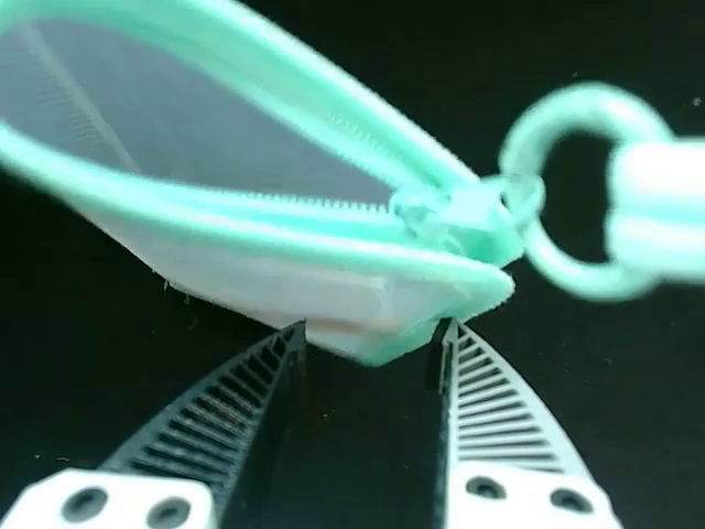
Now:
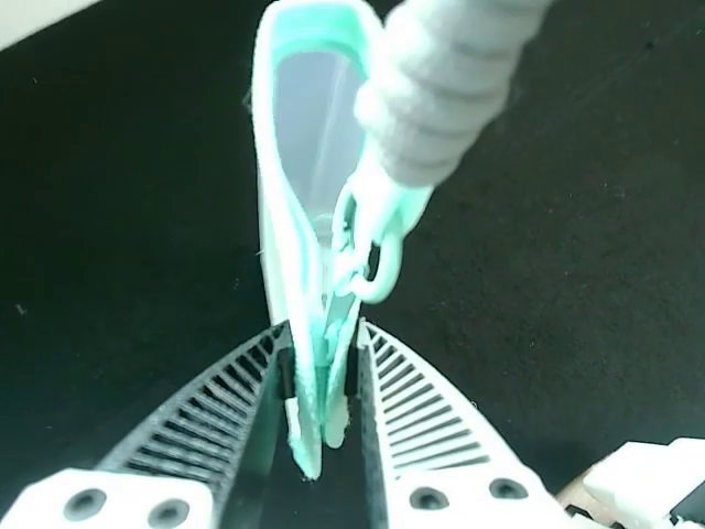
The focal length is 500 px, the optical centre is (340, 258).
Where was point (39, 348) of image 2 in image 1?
out of view
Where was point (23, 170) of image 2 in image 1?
out of view
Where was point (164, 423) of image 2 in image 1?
on the gripper
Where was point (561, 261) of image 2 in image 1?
hidden
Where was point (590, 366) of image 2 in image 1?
out of view
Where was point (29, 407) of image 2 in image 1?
out of view
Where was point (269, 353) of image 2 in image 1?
on the gripper
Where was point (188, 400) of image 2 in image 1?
on the gripper
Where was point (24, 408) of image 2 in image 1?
out of view
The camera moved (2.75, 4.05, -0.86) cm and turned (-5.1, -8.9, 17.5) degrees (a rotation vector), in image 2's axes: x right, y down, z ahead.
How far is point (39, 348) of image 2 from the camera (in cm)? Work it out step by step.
In image 1: out of view, so can't triangulate
Depth by eye ≈ 28.4 cm
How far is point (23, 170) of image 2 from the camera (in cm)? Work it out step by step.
In image 1: out of view, so can't triangulate
Depth by eye ≈ 28.9 cm
